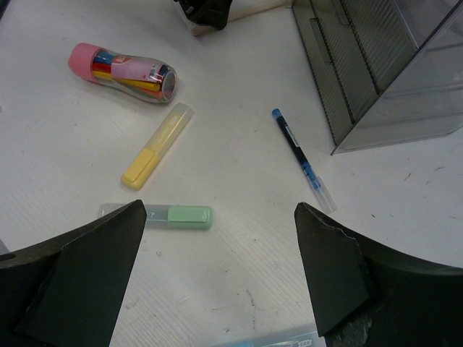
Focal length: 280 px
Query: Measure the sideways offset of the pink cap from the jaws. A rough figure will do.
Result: It's 17 cm to the left.
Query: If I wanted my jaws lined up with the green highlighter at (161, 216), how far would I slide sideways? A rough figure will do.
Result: It comes to 7 cm to the left.
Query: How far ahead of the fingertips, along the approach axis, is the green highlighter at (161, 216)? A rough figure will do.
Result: Looks like 8 cm.
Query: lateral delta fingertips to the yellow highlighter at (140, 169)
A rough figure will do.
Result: 9 cm to the left, more or less.
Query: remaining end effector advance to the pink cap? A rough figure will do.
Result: 24 cm more.
